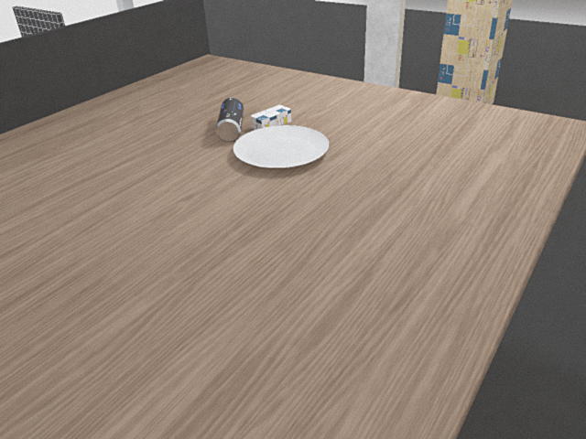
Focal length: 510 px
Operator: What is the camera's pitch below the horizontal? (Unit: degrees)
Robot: 34
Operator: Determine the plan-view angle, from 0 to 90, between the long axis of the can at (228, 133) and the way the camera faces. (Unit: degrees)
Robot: 0
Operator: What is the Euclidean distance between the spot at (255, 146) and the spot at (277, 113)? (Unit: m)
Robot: 0.120
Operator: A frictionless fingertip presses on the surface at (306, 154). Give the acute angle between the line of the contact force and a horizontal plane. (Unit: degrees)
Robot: 89
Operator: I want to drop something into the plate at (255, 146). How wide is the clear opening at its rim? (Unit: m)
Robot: 0.191
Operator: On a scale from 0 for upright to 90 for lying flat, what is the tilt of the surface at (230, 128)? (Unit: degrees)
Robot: 0
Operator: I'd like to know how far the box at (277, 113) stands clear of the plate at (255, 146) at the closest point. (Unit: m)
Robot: 0.010
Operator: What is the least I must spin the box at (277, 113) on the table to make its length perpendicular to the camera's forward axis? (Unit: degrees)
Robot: 43
